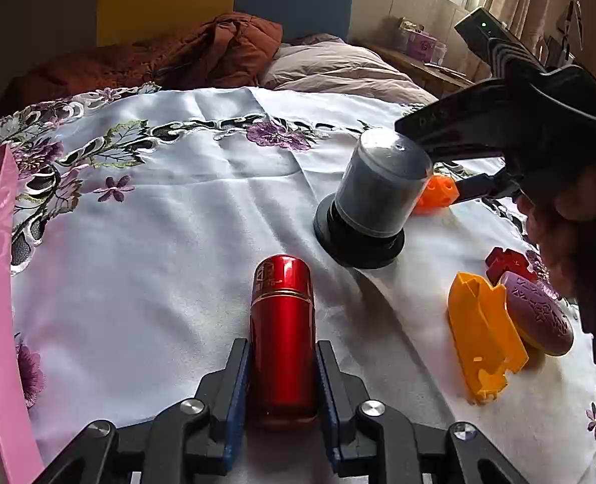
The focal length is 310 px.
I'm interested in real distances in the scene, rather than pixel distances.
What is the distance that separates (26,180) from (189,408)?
0.757 feet

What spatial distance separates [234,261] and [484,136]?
0.475 ft

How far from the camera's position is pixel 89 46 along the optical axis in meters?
0.558

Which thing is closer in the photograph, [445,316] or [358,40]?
[445,316]

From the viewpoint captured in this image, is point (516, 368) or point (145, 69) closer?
point (516, 368)

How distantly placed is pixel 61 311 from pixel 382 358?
15.1 cm

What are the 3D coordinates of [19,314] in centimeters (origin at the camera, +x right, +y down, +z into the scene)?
(-13.9, 3.3, 10.4)

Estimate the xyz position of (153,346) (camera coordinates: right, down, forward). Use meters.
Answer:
(-0.059, 0.042, 0.111)

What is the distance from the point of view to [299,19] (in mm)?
742

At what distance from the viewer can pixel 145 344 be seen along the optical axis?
0.111m

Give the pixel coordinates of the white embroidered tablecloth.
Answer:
[168,238]

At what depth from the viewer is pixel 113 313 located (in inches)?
4.58

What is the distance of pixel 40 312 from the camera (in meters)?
0.107

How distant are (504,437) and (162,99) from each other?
16.15 inches

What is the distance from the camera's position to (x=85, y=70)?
18.03 inches

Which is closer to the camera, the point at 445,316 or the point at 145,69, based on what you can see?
the point at 445,316

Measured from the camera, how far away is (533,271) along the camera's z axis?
7.59 inches

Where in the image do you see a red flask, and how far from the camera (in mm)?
(282, 333), 108 mm

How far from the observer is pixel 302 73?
538 mm
